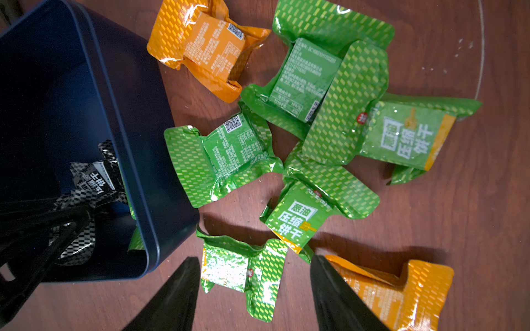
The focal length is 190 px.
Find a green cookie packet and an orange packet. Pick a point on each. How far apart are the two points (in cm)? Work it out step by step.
Green cookie packet: pixel (323, 192), depth ≈ 13.0 cm
Orange packet: pixel (405, 300), depth ≈ 12.4 cm
Difference across the image ≈ 8.5 cm
Depth difference = 13.0 − 12.4 = 0.6 cm
Straight-line distance = √(difference across the image² + depth difference²) = √(8.5² + 0.6²) = 8.5 cm
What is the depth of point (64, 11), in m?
0.124
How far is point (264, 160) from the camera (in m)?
0.144
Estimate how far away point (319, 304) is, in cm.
8.2
